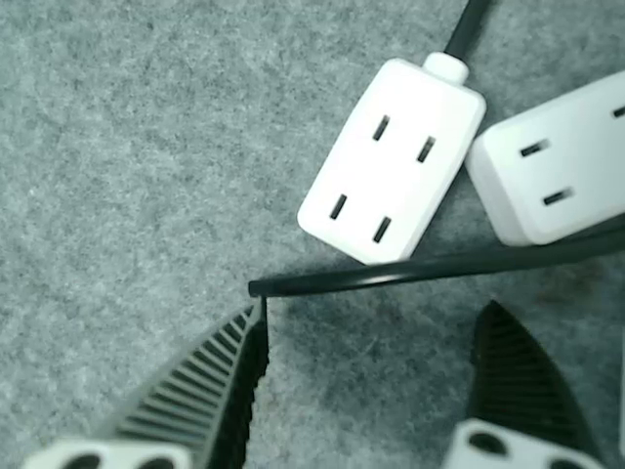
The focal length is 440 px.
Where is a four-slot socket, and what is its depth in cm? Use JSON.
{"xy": [391, 161], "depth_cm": 10.6}
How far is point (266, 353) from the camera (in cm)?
11.3
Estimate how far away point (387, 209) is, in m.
0.11
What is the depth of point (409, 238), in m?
0.10
